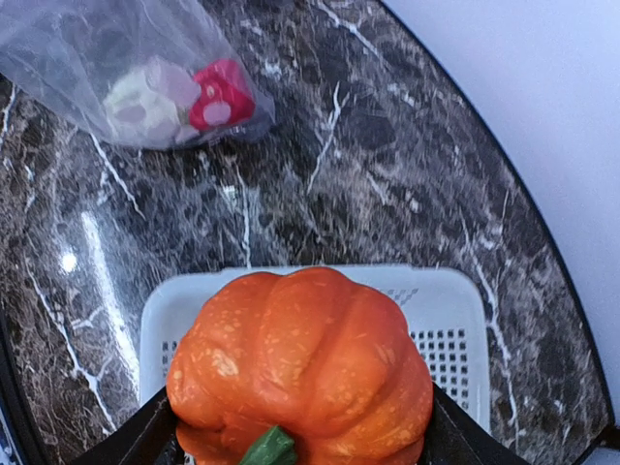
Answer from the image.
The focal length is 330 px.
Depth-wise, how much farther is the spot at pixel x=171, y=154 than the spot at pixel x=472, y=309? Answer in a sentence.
The front-to-back separation from the spot at pixel x=472, y=309 back to the spot at pixel x=171, y=154 is 13.6 cm.
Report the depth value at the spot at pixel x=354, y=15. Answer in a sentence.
The camera sees the spot at pixel x=354, y=15 at a depth of 46.3 cm.
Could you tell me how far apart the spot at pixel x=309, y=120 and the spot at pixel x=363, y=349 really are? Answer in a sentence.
In the real scene, the spot at pixel x=309, y=120 and the spot at pixel x=363, y=349 are separated by 36.4 cm, point to point.
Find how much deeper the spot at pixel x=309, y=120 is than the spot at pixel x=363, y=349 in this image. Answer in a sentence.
The depth of the spot at pixel x=309, y=120 exceeds that of the spot at pixel x=363, y=349 by 32.4 cm.
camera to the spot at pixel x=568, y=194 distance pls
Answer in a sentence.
The spot at pixel x=568, y=194 is at a depth of 34.1 cm.
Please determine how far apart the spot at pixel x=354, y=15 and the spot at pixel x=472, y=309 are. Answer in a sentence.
The 3D distance between the spot at pixel x=354, y=15 and the spot at pixel x=472, y=309 comes to 47.9 cm.
